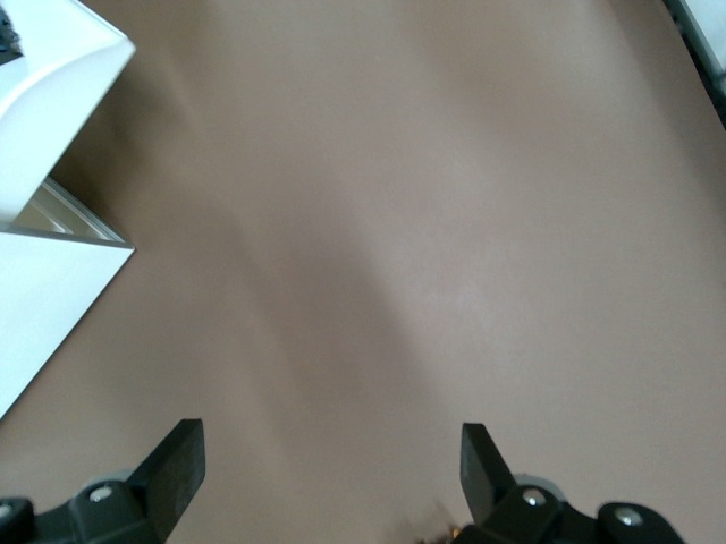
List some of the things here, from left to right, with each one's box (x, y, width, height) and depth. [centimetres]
- white cabinet: [0, 0, 134, 417]; 38.3 cm
- white drawer: [0, 179, 134, 238]; 38.3 cm

